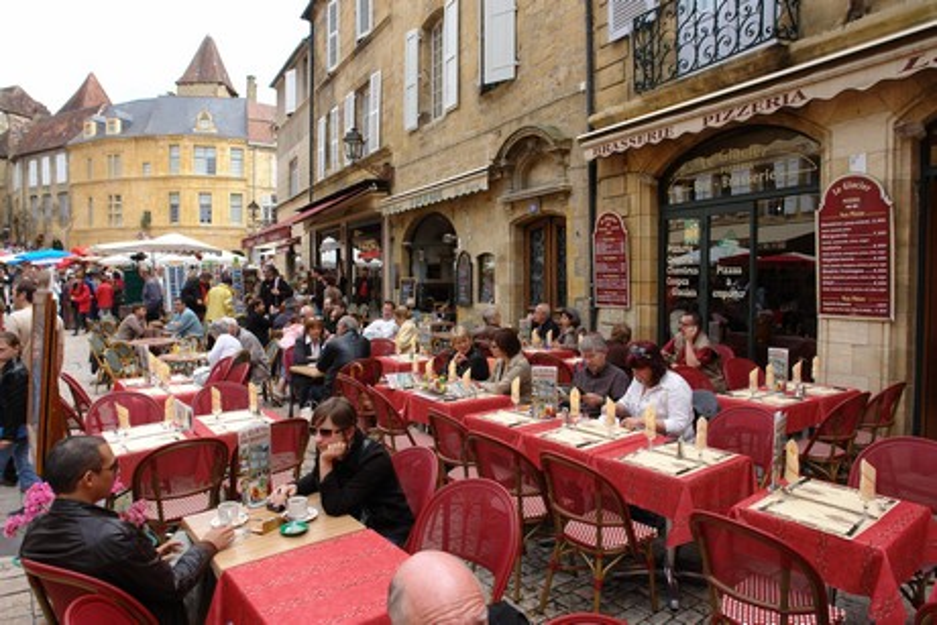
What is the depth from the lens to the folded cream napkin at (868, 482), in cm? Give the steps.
Opposite edges: (866, 459), (865, 500)
True size across the view ≈ 20.0 cm
Size in pixels = sqrt((866 - 865)^2 + (500 - 459)^2) = 41 px
Focal length ≈ 650 px
Depth = focal length * true size / size in pixels = 650 * 20.0 / 41 = 317.1 cm
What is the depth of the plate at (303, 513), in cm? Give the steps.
Opposite edges: (283, 510), (318, 514)
True size across the view ≈ 16.5 cm
Size in pixels = sqrt((318 - 283)^2 + (514 - 510)^2) = 35 px
Depth = focal length * true size / size in pixels = 650 * 16.5 / 35 = 306.4 cm
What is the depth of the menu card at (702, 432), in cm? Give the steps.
Opposite edges: (702, 416), (700, 449)
True size across the view ≈ 20.4 cm
Size in pixels = sqrt((702 - 700)^2 + (449 - 416)^2) = 33 px
Depth = focal length * true size / size in pixels = 650 * 20.4 / 33 = 401.8 cm
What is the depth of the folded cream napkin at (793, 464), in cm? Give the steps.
Opposite edges: (792, 438), (792, 483)
True size across the view ≈ 24.1 cm
Size in pixels = 483 - 438 = 45 px
Depth = focal length * true size / size in pixels = 650 * 24.1 / 45 = 348.1 cm
